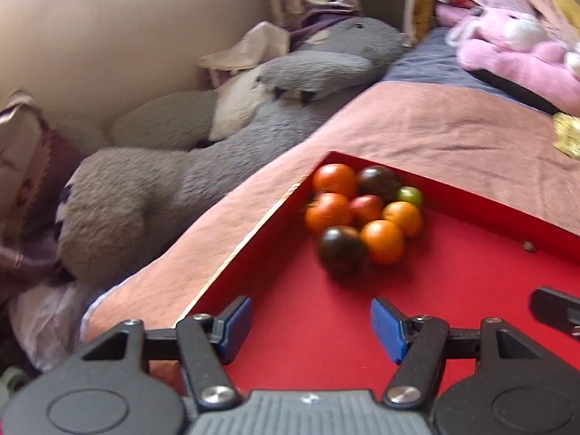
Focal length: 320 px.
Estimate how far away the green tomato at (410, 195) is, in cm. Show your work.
Physical span ≈ 2.5 cm
Opposite edges: (397, 191), (423, 199)
Span in the image = √((423 - 397)² + (199 - 191)²) = 27 px
Depth = focal length × physical span / span in the image = 320 × 2.5 / 27 = 29.6 cm
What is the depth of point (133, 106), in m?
0.899
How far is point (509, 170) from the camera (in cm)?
35.3
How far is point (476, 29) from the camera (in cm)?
56.9
